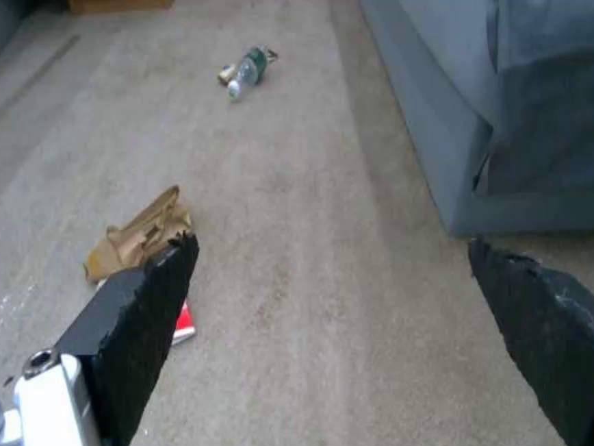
(1) Compute the real length of the small bottle. (in millimetres) Answer in JSON.
Solution: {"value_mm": 155}
